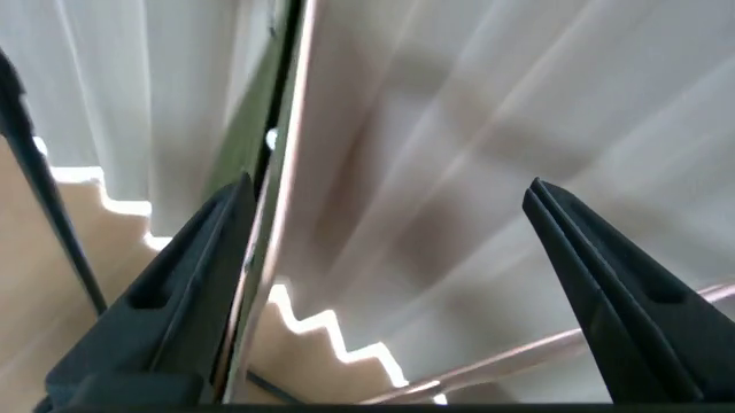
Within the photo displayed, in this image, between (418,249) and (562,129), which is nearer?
(562,129)

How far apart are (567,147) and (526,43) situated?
0.13 metres

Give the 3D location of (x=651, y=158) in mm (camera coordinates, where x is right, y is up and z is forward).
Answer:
(295, 53, 389)

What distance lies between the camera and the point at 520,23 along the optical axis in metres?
0.33

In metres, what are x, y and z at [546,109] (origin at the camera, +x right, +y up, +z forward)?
(0.181, 0.102, 0.382)

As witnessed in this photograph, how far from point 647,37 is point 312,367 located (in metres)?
0.99

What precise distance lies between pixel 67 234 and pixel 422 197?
567 millimetres

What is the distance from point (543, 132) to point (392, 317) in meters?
0.58

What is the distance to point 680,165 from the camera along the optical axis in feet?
1.26

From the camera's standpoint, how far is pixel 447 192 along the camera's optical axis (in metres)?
0.52

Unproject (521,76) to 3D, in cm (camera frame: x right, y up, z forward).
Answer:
(14.9, 12.9, 36.4)

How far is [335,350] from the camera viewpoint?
1065 millimetres

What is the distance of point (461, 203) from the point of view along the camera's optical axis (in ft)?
1.73

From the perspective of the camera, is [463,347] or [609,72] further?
[463,347]

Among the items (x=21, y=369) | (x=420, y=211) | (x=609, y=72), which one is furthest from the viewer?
(x=21, y=369)

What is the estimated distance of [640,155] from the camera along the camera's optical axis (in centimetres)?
39.0

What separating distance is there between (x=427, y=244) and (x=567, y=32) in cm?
37.6

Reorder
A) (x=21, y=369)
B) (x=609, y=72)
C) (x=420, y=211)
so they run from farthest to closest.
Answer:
(x=21, y=369) → (x=420, y=211) → (x=609, y=72)

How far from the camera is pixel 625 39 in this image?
0.31 metres

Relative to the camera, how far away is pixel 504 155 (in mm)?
444

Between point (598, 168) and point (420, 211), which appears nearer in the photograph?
point (598, 168)

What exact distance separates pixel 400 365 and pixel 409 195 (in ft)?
2.29

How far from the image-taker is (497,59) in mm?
357
